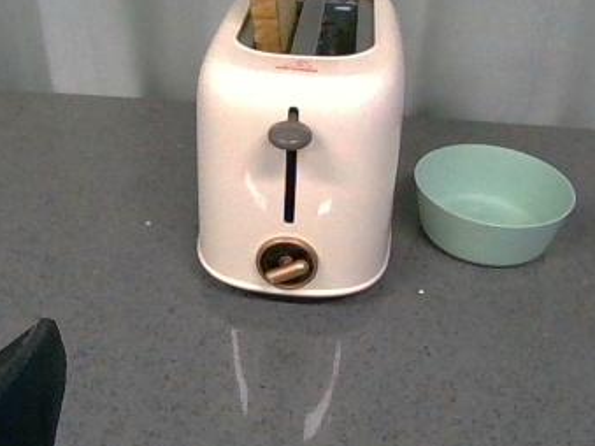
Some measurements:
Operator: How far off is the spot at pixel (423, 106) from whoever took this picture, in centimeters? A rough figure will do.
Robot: 76
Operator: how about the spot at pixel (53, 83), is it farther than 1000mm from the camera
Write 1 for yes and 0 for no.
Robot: 0
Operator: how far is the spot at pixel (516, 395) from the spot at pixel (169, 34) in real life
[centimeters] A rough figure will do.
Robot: 51
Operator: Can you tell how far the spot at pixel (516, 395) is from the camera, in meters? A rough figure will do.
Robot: 0.42
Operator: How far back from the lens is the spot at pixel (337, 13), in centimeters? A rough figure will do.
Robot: 55
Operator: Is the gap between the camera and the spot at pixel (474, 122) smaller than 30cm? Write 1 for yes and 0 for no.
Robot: 0
